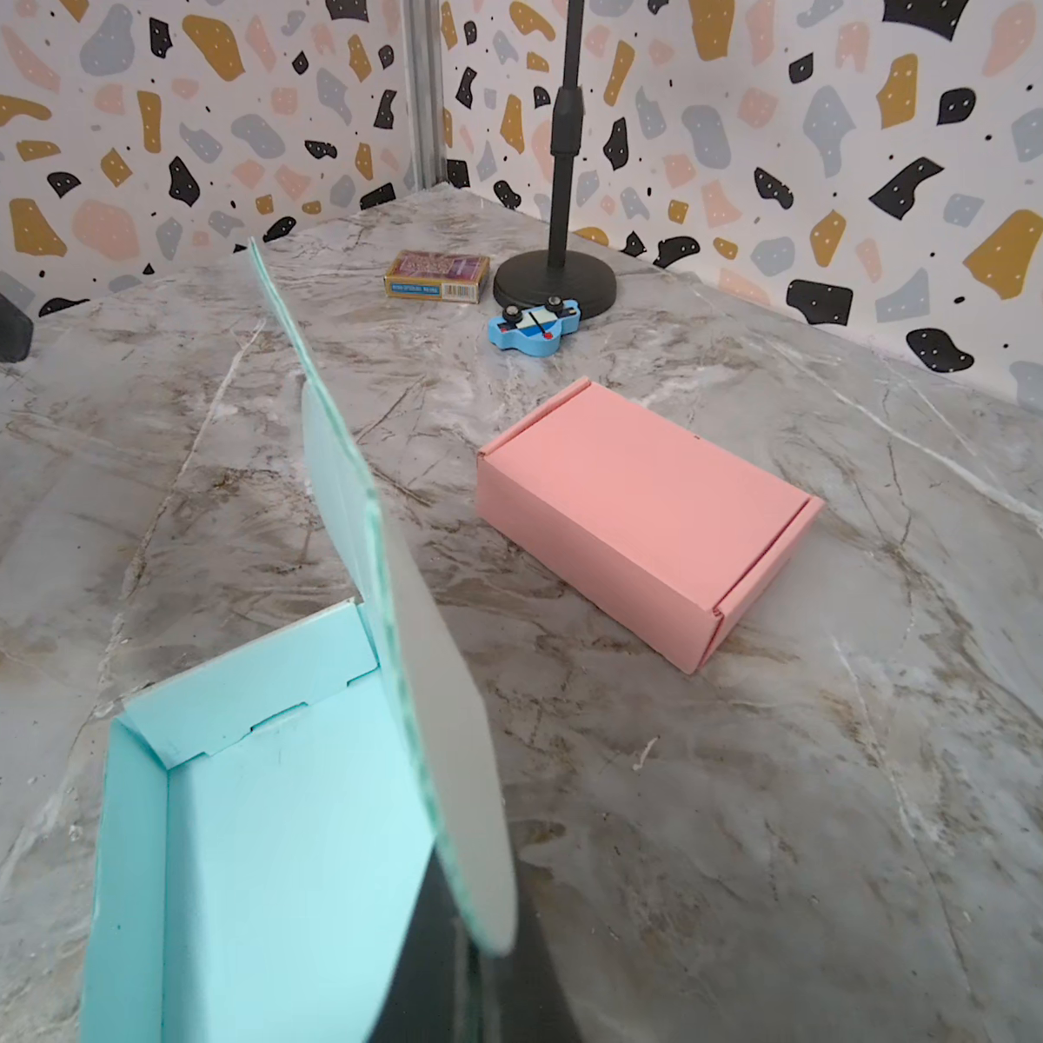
With one ping from a sonar on the camera, would it pick up the echo off the toy after the one off the lid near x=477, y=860?

Yes

A helper must lay a rope straight from the camera to one object. Which requires the shortest rope, the lid or the toy?

The lid

